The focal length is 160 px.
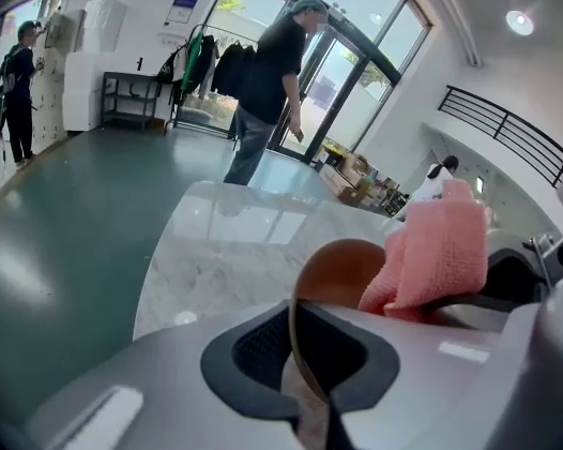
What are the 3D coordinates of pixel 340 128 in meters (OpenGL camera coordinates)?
(1.186, 1.976, -2.842)

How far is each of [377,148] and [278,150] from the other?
86.04 inches

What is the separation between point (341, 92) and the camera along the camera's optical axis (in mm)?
2304

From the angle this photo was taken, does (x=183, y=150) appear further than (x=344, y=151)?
No

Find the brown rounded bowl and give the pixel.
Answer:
(336,272)

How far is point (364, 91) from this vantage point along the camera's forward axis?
2.344m

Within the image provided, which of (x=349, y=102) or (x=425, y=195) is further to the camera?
(x=349, y=102)

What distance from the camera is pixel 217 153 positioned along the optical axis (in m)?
1.976

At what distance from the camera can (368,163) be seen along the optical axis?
2.932 meters

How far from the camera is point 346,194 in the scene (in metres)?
2.662

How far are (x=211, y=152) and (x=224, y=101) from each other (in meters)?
1.025

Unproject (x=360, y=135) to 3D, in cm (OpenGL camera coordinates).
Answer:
(171.0, 197.5, -302.8)

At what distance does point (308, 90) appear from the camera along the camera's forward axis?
88.22 inches

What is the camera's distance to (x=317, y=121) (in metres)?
2.682

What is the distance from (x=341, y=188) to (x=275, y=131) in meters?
1.562

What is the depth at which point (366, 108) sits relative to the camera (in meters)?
2.612

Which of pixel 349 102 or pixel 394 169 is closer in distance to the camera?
pixel 349 102

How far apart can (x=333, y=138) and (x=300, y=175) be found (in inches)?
49.39
